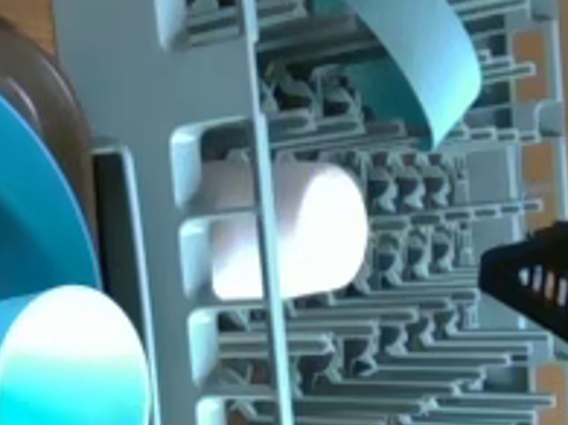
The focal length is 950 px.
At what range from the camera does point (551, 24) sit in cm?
79.2

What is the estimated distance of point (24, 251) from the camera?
1.209 feet

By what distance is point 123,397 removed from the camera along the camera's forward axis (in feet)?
1.082

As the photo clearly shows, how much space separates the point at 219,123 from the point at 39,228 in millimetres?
89

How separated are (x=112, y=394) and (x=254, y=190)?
0.362 ft

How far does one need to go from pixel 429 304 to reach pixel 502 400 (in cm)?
11.2

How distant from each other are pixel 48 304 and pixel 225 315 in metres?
0.127

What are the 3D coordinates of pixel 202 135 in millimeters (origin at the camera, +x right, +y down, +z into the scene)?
(-36, -32, 414)

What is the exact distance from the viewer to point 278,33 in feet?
1.818

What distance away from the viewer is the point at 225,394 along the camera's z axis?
409 mm

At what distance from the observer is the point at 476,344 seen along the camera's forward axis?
2.467 feet

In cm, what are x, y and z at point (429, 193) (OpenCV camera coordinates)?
(11.1, -1.3, 74.7)

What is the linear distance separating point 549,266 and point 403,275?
1.175 feet

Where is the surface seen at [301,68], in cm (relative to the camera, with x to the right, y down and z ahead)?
(0.9, -8.7, 60.0)

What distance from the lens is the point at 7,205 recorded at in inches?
14.29

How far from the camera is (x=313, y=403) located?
22.32 inches

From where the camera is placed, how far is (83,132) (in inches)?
16.65
